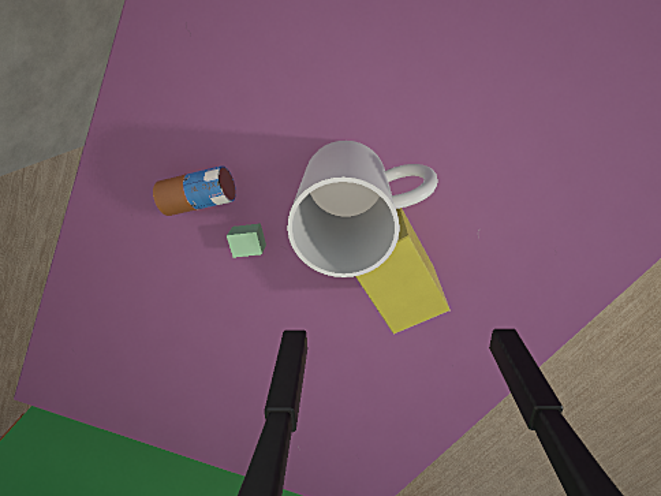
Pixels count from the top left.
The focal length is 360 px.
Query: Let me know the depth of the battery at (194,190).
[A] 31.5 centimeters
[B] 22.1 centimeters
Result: [A] 31.5 centimeters
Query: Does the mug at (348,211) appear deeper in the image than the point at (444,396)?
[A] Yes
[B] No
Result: [B] No
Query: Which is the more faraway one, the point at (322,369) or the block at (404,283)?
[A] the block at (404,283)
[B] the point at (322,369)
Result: [B] the point at (322,369)
